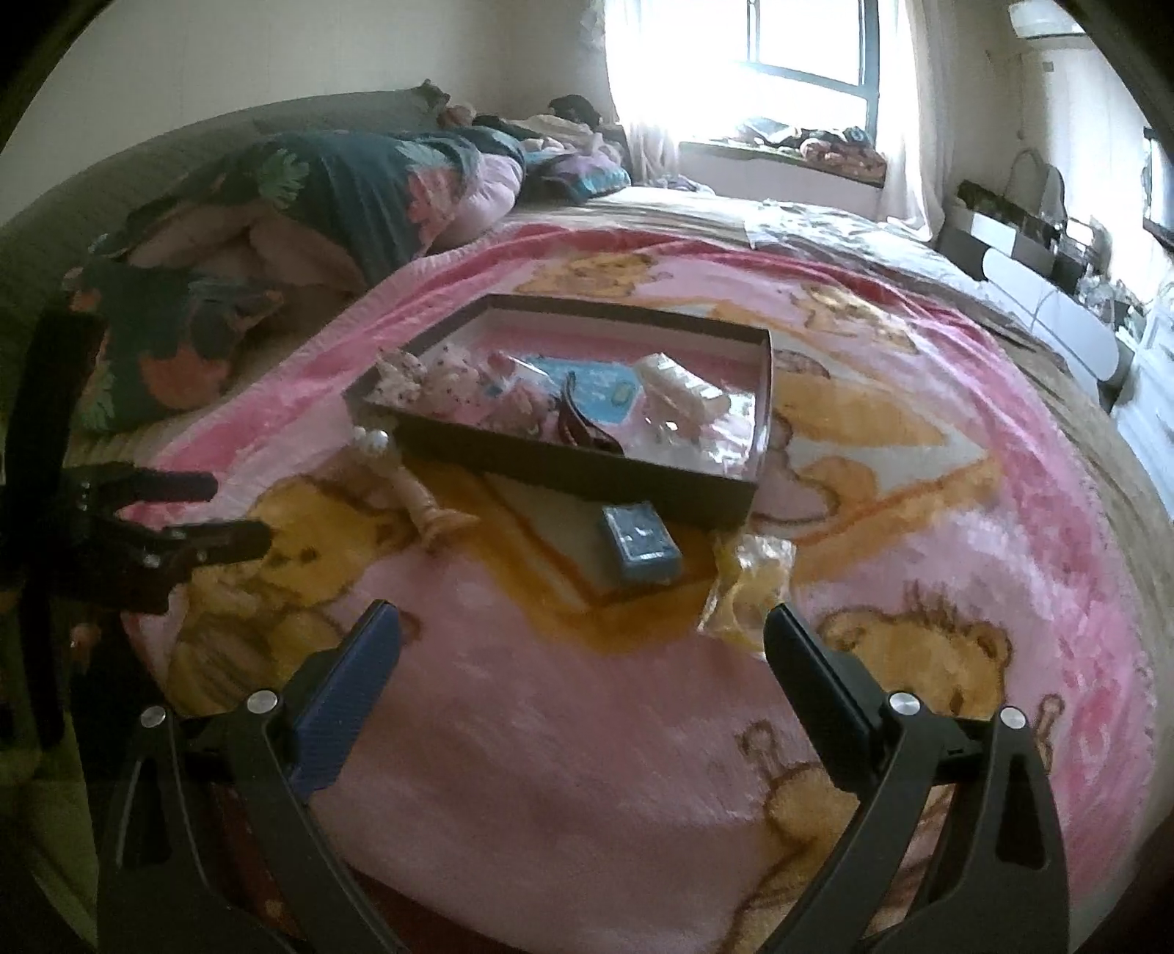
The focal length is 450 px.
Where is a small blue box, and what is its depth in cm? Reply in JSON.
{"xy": [642, 550], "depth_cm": 21.0}
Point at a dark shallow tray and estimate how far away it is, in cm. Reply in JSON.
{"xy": [558, 470], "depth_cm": 26.5}
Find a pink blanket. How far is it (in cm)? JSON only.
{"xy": [550, 770], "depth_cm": 15.6}
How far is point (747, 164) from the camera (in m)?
2.12
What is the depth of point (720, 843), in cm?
13.1
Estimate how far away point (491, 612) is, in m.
0.21
